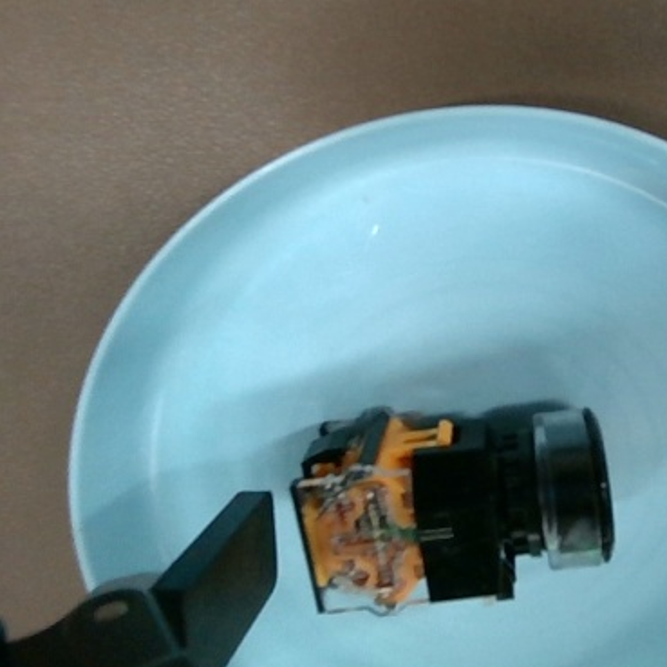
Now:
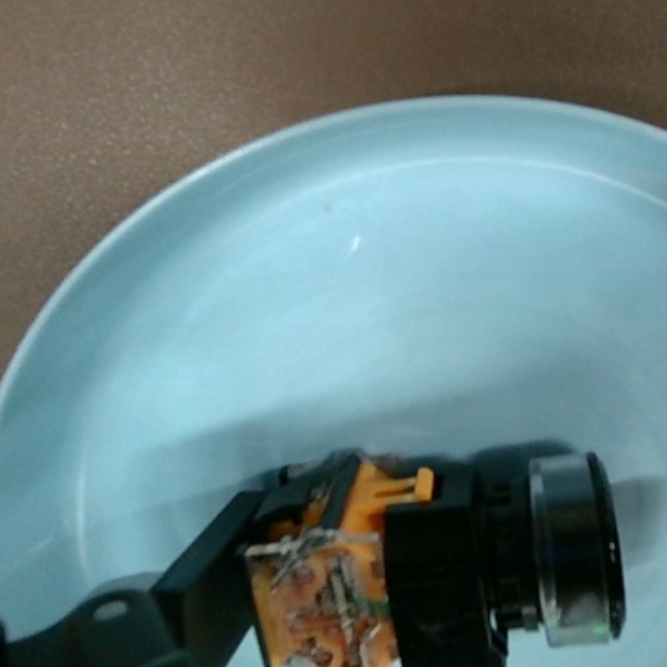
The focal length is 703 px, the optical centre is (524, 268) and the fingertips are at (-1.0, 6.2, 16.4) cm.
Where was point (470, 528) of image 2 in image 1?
[484, 468]
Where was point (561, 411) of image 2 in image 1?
[561, 374]
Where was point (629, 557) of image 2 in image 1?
[618, 493]
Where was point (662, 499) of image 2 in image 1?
[648, 451]
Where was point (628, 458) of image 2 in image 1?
[619, 413]
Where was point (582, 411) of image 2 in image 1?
[579, 374]
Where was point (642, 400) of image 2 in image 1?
[632, 366]
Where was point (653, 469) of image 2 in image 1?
[641, 423]
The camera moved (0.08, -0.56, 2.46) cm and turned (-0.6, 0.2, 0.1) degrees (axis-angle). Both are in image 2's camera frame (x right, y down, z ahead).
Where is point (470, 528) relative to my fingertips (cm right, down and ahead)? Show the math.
Same point in image 1: (484, 468)
Lens distortion: small
With the camera's turn undone = (484, 468) rotated by (0.6, -0.2, -0.1) degrees = (482, 460)
Shift in y = 460 − 528 = -68 px
Pixels from centre = 460 − 268 = 192 px
Depth = (focal length × move down − pixels from centre × move ahead) ÷ shift = (703 × (-0.56) − 192 × 2.46) ÷ (-68) = (-393.68 − 472.32) ÷ (-68) = -866 ÷ (-68) = 12.7 cm
Right of the camera = (x − centre x) × depth ÷ focal length = (470 − 524) × 12.7 ÷ 703 = -1.0 cm
Down from the camera = (y − centre y) × depth ÷ focal length = (528 − 268) × 12.7 ÷ 703 = 4.7 cm
Offset = (right, down, depth) − fingertips = (-1.0, 4.7, 12.7) − (-1.0, 6.2, 16.4) = (0.0, -1.5, -3.7) cm
Is that point where the fingertips would close? no
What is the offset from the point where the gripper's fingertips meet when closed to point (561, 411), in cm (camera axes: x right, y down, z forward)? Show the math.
Same point in image 1: (561, 374)
Lens distortion: small
With the camera's turn undone = (561, 374) rotated by (0.6, -0.2, -0.1) degrees = (559, 366)
Shift in y = 366 − 411 = -45 px
Pixels from centre = 366 − 268 = 98 px
Depth = (focal length × move down − pixels from centre × move ahead) ÷ shift = (703 × (-0.56) − 98 × 2.46) ÷ (-45) = (-393.68 − 241.08) ÷ (-45) = -634.76 ÷ (-45) = 14.1 cm
Right of the camera = (x − centre x) × depth ÷ focal length = (561 − 524) × 14.1 ÷ 703 = 0.7 cm
Down from the camera = (y − centre y) × depth ÷ focal length = (411 − 268) × 14.1 ÷ 703 = 2.9 cm
Offset = (right, down, depth) − fingertips = (0.7, 2.9, 14.1) − (-1.0, 6.2, 16.4) = (1.7, -3.3, -2.3) cm
Is that point where the fingertips would close? no
